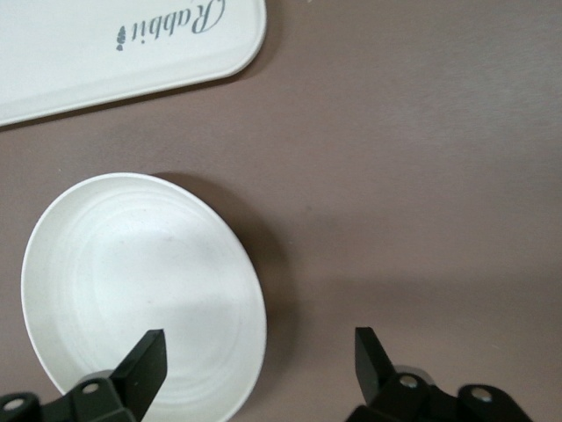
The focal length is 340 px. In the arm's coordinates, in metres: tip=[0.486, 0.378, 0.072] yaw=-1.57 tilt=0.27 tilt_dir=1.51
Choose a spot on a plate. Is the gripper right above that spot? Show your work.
Plate: pixel (129, 255)
Where the gripper would land: (293, 289)
Offset right in the image: about -0.127 m
Offset up in the image: about 0.018 m
Image right, in the arm's axes = (cos(yaw), sin(yaw)) = (cos(-1.57), sin(-1.57)) = (0.001, -1.000)
Image up, in the arm's axes = (-sin(yaw), cos(yaw)) = (1.000, 0.001)
Move = offset right * image right + offset up * image up = -0.127 * (0.001, -1.000) + 0.018 * (1.000, 0.001) = (0.018, 0.127) m
New position = tip + move = (0.486, 0.378) + (0.018, 0.127) = (0.504, 0.505) m
Length of the move = sqrt(0.018^2 + 0.127^2) = 0.128 m
Lined up (within 0.02 m)? 0.128 >= 0.02, so no
